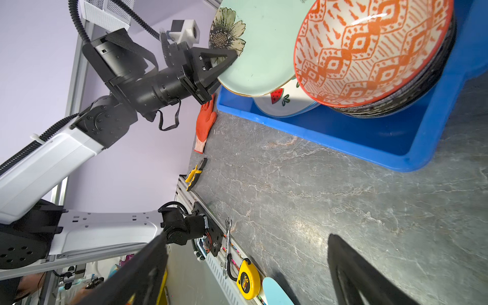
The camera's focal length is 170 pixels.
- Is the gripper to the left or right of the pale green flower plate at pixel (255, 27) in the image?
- left
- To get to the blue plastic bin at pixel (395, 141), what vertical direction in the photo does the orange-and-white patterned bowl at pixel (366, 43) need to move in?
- down
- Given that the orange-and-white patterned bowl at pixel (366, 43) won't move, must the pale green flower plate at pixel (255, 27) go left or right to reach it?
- right
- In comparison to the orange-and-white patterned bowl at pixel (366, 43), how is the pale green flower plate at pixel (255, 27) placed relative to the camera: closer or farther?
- farther
